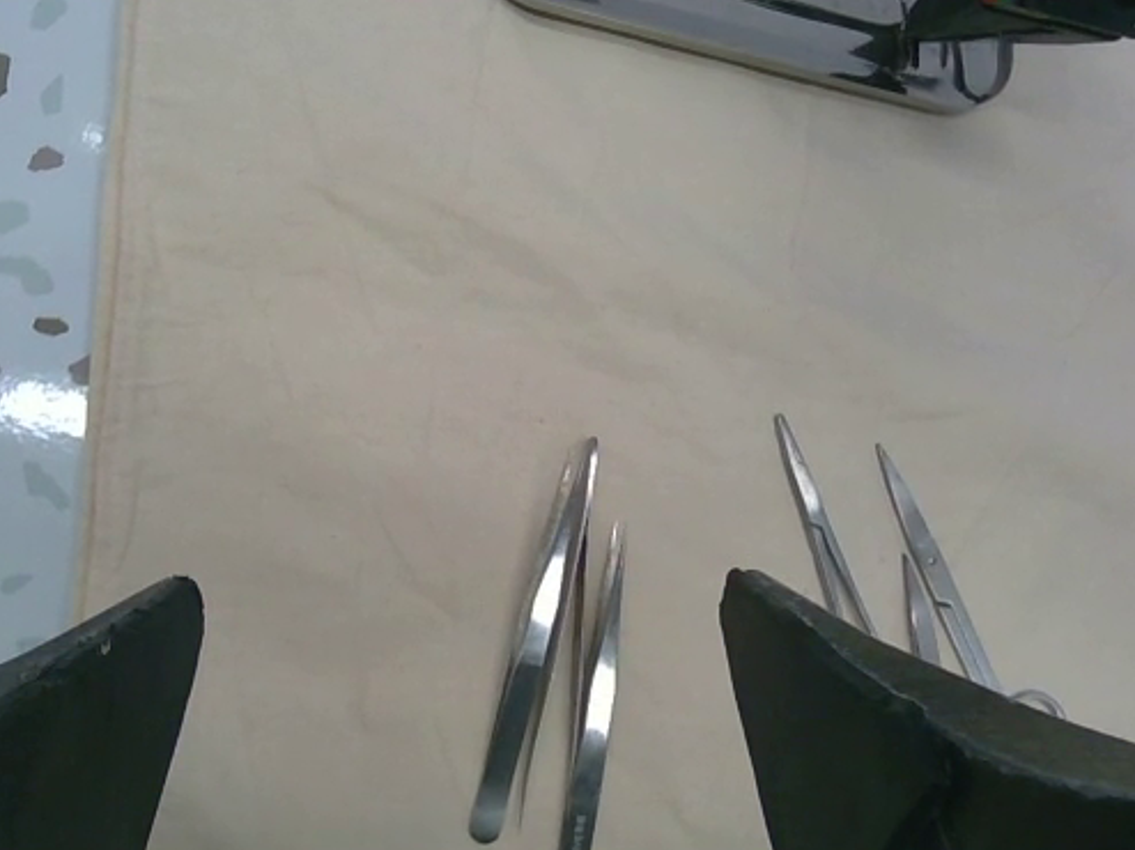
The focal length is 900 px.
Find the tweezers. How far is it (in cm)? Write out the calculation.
Location: (554, 586)
Edges: (495, 838), (594, 439)
Size in the image = √((594 − 495)² + (838 − 439)²) = 411 px
True size ≈ 13.5 cm
Distance = focal length × true size / size in the image = 900 × 13.5 / 411 = 29.6 cm
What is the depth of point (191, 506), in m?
0.281
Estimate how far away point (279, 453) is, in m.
0.290
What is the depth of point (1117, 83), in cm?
40.7
